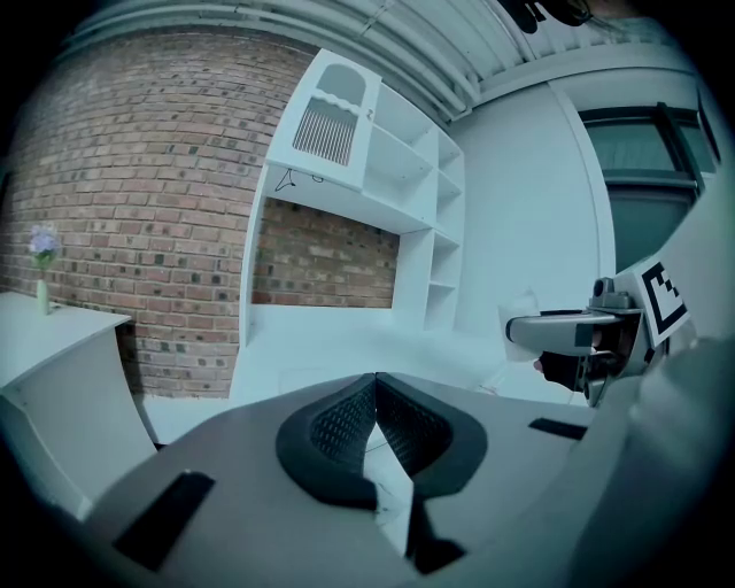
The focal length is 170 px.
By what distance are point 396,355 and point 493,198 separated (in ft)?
4.177

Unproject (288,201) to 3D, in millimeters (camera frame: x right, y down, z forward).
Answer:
(-361, -395, 676)

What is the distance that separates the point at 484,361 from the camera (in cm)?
51.7

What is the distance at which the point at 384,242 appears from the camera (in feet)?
3.249

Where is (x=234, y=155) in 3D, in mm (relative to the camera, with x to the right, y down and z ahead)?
(-575, -575, 509)

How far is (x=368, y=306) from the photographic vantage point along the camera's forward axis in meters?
0.976

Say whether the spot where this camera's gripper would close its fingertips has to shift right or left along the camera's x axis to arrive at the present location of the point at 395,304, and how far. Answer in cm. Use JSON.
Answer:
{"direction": "right", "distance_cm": 13.0}

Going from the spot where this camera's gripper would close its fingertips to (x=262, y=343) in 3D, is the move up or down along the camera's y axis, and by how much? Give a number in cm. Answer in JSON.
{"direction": "down", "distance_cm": 10.1}

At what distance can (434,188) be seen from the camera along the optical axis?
759 mm

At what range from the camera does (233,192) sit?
0.544 m

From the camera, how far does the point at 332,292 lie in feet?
2.785

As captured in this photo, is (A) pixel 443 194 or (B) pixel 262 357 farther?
(A) pixel 443 194

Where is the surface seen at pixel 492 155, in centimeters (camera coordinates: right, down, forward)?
(94.5, -105.4, 97.8)

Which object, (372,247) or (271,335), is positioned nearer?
(271,335)

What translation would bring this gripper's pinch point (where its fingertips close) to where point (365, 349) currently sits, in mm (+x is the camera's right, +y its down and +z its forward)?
(-23, 135, 427)

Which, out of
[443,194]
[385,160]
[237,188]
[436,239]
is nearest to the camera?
[237,188]

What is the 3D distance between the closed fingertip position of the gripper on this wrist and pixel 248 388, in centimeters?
29.5

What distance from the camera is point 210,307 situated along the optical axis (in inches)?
21.77

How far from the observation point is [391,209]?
64.4 cm

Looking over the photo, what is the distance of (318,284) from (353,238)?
0.297 meters

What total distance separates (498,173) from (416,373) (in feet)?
4.778

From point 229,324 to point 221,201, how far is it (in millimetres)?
506

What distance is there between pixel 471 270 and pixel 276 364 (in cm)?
125.2

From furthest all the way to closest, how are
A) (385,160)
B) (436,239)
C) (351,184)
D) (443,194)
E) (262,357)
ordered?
(443,194), (436,239), (385,160), (351,184), (262,357)

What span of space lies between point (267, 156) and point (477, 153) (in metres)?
1.573

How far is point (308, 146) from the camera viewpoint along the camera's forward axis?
0.408 m

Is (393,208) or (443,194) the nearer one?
(393,208)
